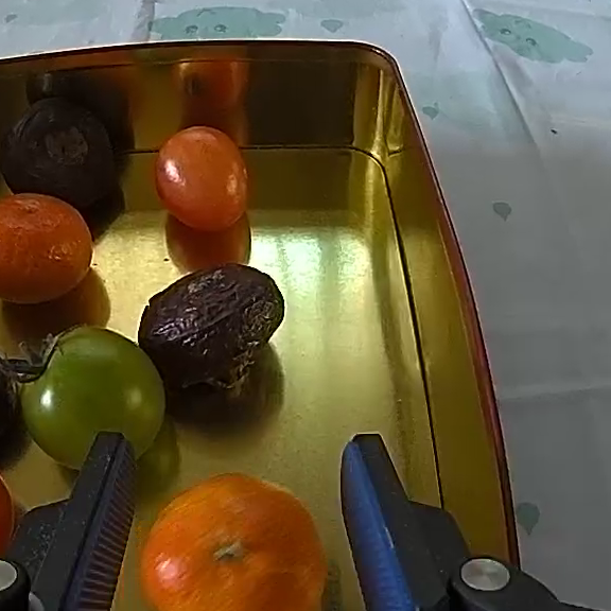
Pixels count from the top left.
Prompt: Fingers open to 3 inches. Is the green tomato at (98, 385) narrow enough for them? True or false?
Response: True

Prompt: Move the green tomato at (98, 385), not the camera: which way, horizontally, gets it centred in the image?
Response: Right

